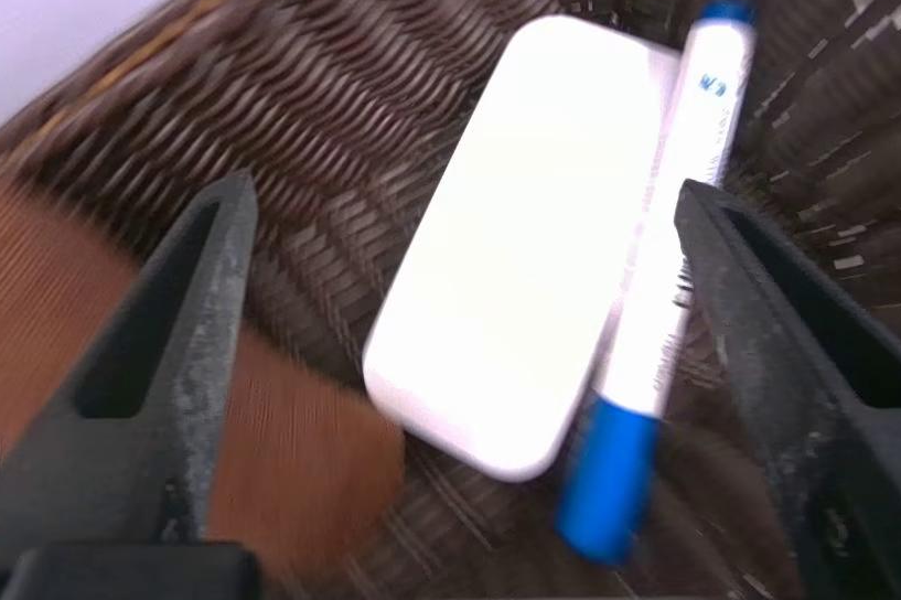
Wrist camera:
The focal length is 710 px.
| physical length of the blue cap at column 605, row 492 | 0.040 meters |
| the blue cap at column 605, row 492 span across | 0.020 meters |
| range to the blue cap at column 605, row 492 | 0.182 meters |
